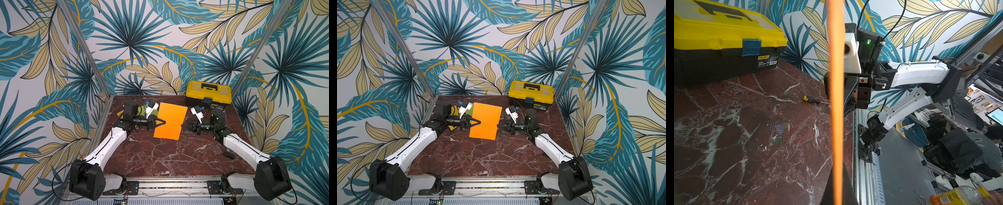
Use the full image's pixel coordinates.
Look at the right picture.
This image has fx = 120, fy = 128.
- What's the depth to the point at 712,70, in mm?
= 352
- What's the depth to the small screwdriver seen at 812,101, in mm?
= 574
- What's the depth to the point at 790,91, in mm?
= 554
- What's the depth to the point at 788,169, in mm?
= 336
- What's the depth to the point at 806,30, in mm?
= 650
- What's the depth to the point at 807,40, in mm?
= 676
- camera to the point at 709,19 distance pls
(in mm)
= 308
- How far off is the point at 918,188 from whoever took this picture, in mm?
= 565
